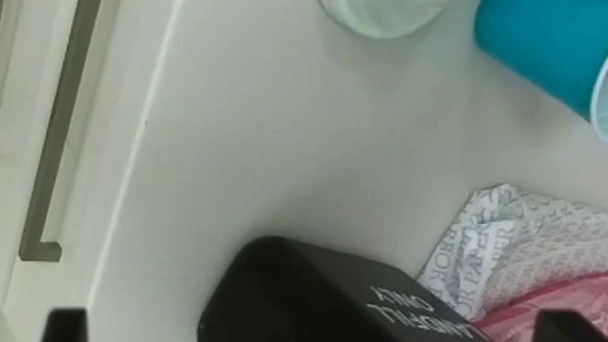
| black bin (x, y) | 325,335 |
